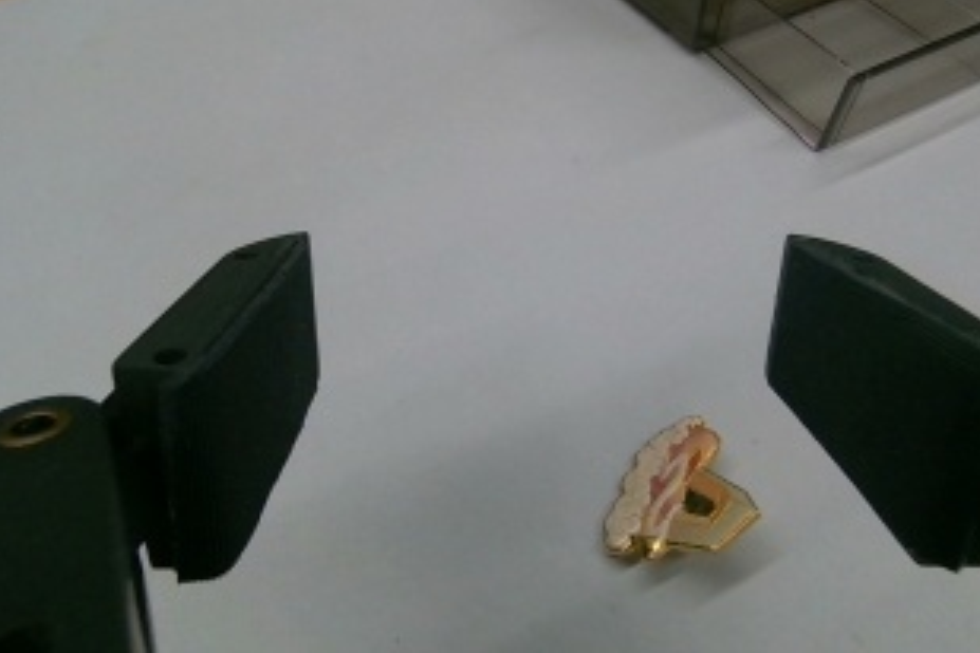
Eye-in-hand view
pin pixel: (x=677, y=492)
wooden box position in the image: no wooden box in this image
